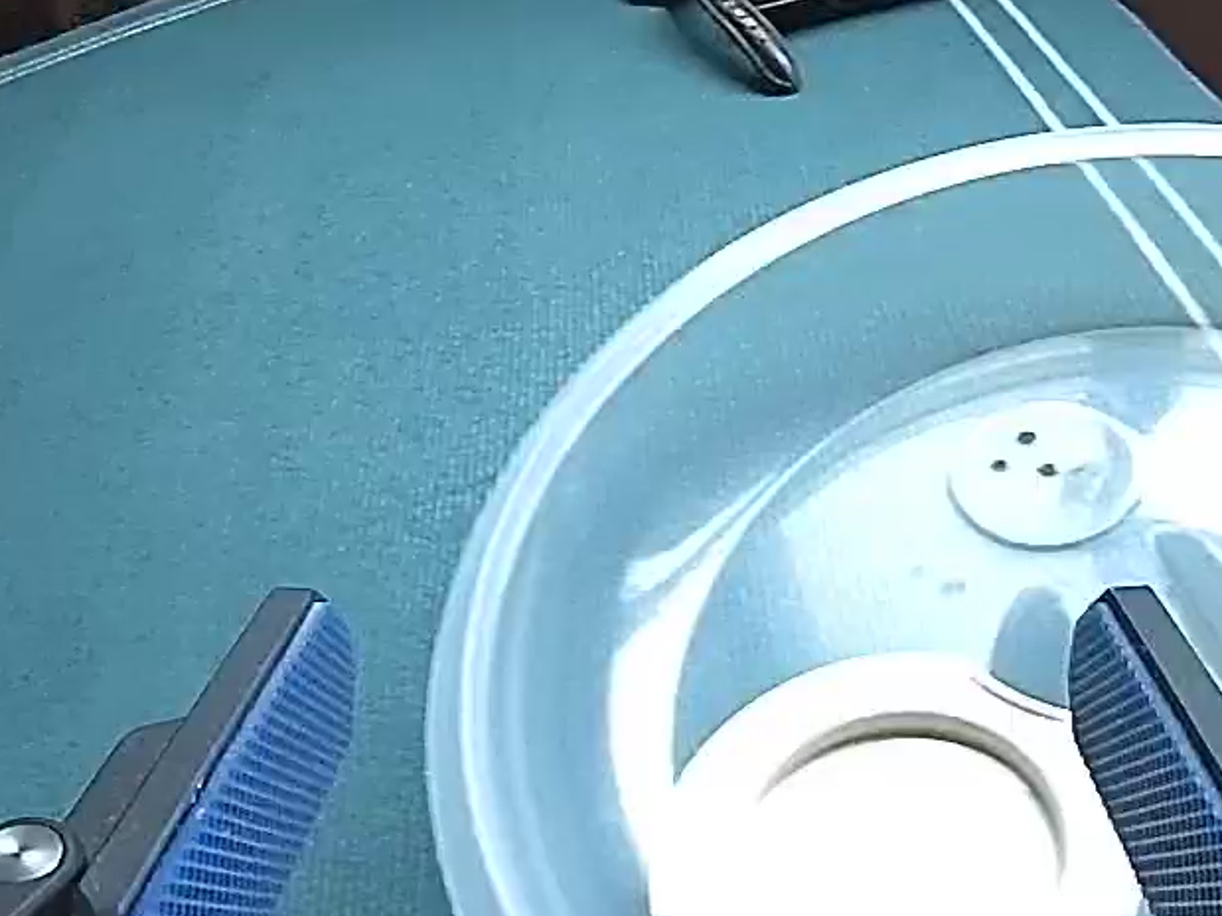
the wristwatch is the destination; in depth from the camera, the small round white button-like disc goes farther
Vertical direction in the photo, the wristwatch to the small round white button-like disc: down.
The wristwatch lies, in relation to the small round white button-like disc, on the left side of it in the image.
